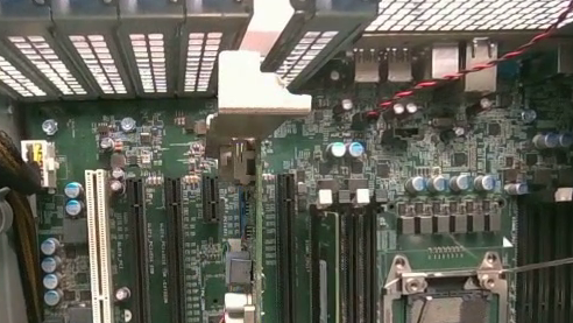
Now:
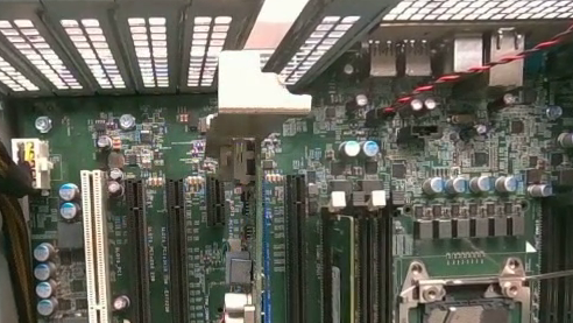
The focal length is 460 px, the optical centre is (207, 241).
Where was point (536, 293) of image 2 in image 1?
[513, 285]
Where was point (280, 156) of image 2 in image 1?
[271, 157]
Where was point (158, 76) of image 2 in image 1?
[157, 82]
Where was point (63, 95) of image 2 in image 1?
[68, 99]
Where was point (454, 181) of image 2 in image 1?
[435, 180]
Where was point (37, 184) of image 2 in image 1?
[45, 183]
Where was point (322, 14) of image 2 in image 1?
[303, 30]
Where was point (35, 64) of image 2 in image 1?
[44, 73]
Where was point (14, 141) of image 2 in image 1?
[23, 143]
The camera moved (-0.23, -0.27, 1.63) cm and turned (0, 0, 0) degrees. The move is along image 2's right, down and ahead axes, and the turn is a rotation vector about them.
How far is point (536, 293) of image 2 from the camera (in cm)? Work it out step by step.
In image 1: (513, 285)
Lens distortion: small
Without the rotation = (513, 285) rotated by (0, 0, 0) degrees = (513, 285)
Shift in x = 513 - 536 = -23 px
Pixels from centre = 513 - 207 = 306 px
Depth = (focal length * move right - pixels from centre * move ahead) / shift = (460 * (-0.23) - 306 * 1.63) / (-23) = (-105.8 - 498.78) / (-23) = -604.58 / (-23) = 26.3 cm
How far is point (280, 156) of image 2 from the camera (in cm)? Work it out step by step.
In image 1: (271, 157)
Lens distortion: small
Without the rotation = (271, 157) rotated by (0, 0, 0) degrees = (271, 157)
Shift in x = 271 - 280 = -9 px, too small to triangulate
Depth by eye: about 23.8 cm
